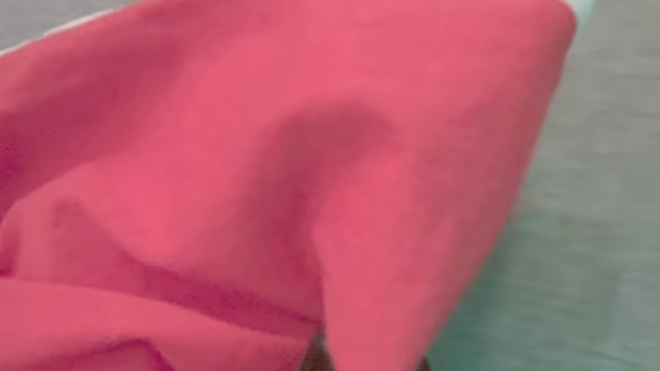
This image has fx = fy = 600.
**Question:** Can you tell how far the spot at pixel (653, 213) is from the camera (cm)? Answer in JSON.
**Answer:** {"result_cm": 12.8}

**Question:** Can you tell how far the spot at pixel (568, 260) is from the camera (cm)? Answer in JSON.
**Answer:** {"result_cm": 12.8}

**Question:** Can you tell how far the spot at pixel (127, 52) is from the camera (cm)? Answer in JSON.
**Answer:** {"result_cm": 13.4}

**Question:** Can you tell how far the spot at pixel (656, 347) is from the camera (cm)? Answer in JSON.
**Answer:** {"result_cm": 11.5}

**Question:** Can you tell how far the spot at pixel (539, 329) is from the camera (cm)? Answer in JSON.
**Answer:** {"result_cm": 12.3}

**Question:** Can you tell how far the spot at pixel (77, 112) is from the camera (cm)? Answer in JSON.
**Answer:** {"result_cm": 13.8}

